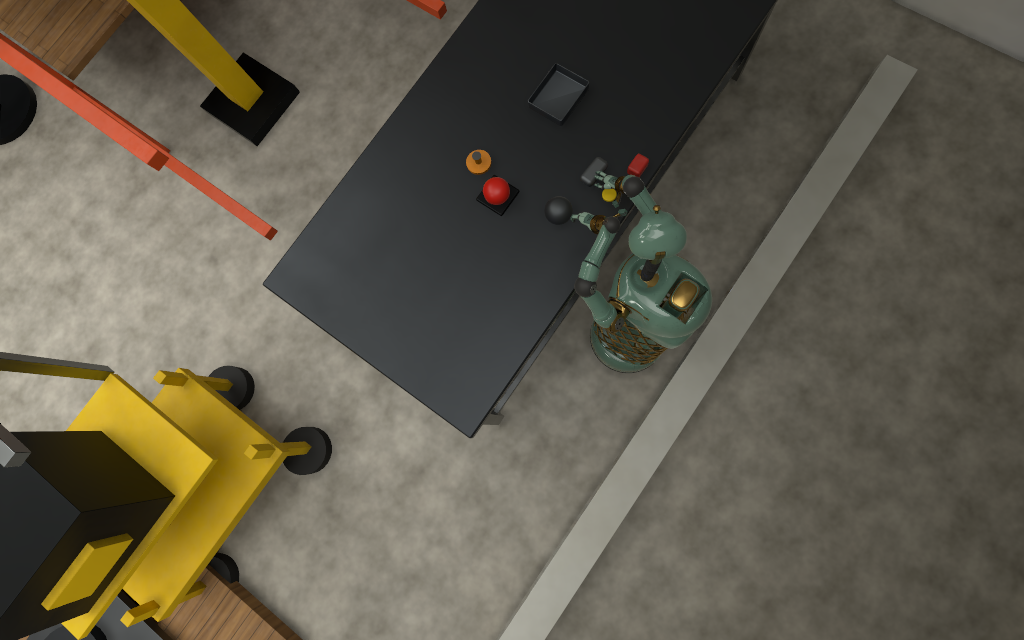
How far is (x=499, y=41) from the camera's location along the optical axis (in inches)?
100.32

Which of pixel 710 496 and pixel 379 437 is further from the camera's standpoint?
pixel 379 437

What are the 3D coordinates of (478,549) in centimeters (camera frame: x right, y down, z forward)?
(-17.7, 121.4, 295.6)

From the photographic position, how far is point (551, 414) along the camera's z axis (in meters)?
3.048

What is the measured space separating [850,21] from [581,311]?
2354 millimetres

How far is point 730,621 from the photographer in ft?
9.088

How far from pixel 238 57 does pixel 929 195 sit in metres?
4.273

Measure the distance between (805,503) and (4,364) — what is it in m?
3.480

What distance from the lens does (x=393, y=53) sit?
3.575 m

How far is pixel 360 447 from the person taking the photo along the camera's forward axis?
10.245 feet

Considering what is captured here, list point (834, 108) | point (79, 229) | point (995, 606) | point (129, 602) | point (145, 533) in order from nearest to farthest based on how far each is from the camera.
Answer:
point (145, 533), point (995, 606), point (129, 602), point (834, 108), point (79, 229)

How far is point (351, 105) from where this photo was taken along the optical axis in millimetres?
3536

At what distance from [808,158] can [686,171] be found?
678 mm

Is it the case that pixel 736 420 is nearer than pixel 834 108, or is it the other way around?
pixel 736 420

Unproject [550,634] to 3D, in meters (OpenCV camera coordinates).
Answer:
(0.196, 1.601, 2.843)

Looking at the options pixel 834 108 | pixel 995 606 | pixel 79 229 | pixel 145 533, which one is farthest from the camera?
pixel 79 229

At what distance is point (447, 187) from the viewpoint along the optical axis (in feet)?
8.004

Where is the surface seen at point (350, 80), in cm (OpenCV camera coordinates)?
(-103.2, -153.1, 357.0)

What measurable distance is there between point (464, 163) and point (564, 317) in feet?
3.140

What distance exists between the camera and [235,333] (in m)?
3.327

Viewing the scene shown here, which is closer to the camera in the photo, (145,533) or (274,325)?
(145,533)

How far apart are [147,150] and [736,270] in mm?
2773

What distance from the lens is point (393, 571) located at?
9.776 feet
